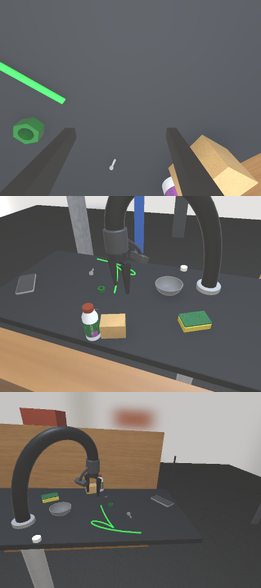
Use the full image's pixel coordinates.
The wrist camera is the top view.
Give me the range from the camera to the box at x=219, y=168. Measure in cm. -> about 14.8 cm
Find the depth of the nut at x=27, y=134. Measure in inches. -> about 6.4 in
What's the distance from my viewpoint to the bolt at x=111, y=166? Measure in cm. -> about 19.7 cm
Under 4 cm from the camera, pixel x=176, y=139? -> no
